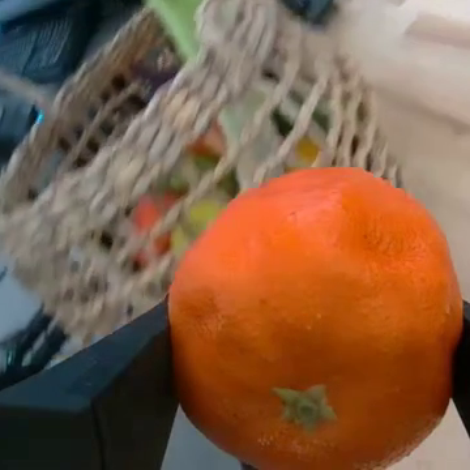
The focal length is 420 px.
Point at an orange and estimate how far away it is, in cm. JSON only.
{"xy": [315, 300], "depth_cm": 7.5}
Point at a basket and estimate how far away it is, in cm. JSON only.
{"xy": [300, 84], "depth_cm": 25.4}
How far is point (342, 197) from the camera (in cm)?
8.3
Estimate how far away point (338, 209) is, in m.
0.081
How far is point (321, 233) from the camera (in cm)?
7.9
